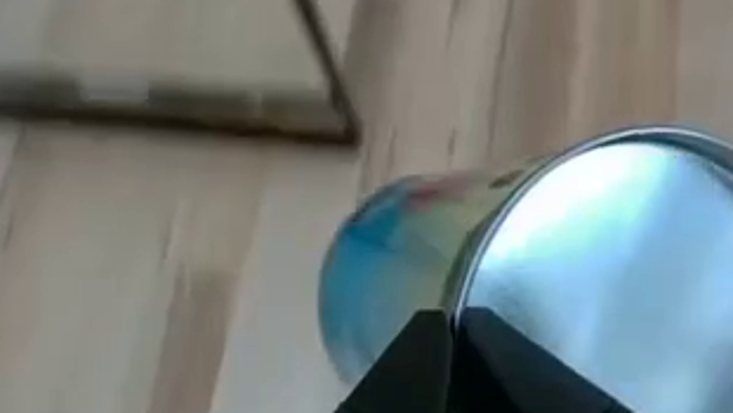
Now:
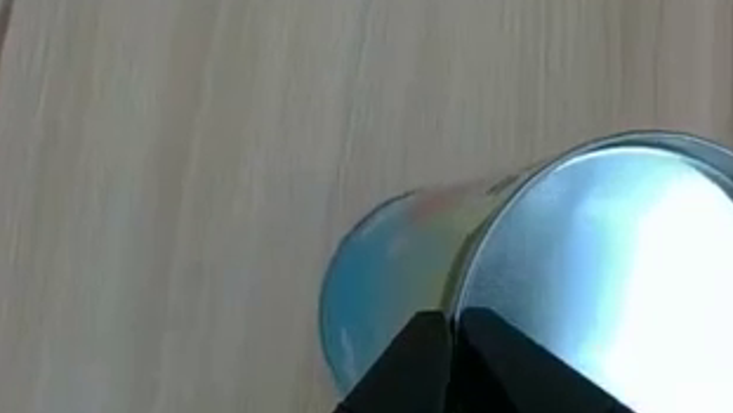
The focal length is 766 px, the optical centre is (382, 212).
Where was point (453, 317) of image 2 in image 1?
on the gripper
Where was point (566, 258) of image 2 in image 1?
moved
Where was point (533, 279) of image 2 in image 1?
moved
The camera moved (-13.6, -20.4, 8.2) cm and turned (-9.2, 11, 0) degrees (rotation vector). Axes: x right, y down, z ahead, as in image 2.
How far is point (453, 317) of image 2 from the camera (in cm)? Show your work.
Same point in image 1: it moves with the camera, so can't triangulate
Depth by eye ≈ 10.4 cm
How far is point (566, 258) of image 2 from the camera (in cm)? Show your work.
Same point in image 1: it moved, so can't triangulate
Depth by eye ≈ 12.3 cm
